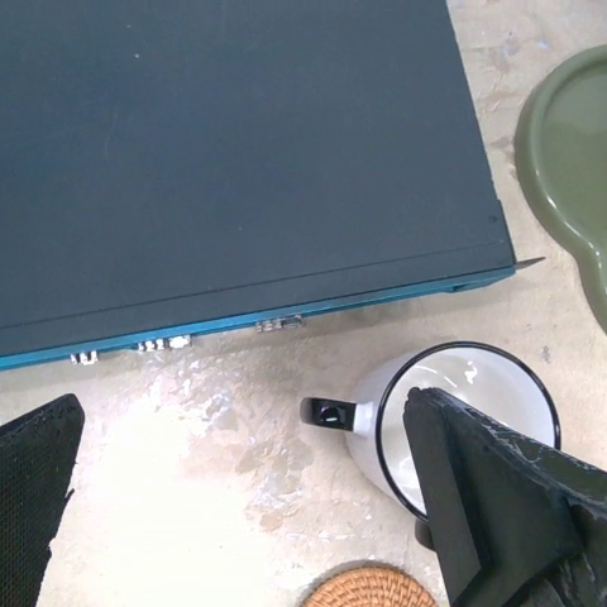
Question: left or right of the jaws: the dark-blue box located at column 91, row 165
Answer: Hmm, left.

